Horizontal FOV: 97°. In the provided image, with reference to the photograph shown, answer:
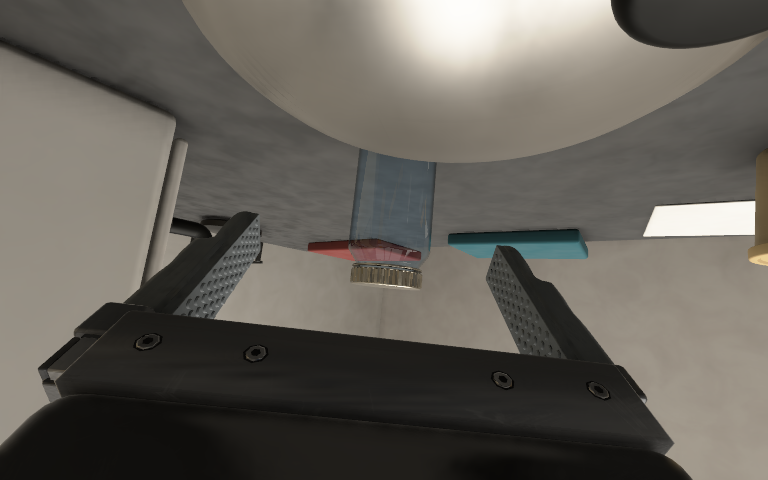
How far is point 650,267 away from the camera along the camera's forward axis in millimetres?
3569

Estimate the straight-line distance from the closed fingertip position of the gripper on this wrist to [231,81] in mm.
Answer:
194

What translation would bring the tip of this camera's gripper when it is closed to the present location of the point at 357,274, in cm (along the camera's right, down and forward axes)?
(-2.0, 2.6, 12.9)

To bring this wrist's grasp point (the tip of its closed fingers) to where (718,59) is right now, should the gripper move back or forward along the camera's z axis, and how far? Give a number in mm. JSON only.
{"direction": "back", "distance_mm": 63}

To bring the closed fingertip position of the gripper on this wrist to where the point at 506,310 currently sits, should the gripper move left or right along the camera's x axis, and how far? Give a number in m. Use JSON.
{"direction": "right", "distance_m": 0.054}

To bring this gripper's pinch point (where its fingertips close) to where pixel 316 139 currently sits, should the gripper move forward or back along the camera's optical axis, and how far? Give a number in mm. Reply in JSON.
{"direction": "forward", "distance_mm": 180}

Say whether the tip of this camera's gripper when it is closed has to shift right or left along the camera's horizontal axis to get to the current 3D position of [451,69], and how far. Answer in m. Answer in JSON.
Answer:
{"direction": "right", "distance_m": 0.026}

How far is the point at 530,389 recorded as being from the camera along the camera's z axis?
0.228 feet

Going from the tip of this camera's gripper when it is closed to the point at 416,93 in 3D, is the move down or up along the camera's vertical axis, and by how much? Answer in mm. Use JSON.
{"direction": "up", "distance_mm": 60}

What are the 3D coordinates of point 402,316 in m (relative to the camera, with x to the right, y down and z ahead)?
(0.298, 1.234, 5.503)

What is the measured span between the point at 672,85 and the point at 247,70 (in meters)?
0.148

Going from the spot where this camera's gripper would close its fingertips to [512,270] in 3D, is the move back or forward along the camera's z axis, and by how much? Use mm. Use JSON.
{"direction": "back", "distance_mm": 22}

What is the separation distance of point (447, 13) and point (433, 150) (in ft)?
0.280

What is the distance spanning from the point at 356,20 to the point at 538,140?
0.326 ft

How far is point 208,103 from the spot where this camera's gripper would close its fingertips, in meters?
0.233

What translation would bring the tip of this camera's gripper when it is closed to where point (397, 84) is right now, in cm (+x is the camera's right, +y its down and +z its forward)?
(0.8, -6.1, -3.7)

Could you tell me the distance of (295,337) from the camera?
7.3cm

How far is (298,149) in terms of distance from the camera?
1.220 feet

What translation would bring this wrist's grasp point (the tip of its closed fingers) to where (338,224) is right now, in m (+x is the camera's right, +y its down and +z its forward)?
(-0.095, -0.037, 0.571)

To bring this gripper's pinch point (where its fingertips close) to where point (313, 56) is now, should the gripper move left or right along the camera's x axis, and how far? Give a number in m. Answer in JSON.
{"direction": "left", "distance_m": 0.021}
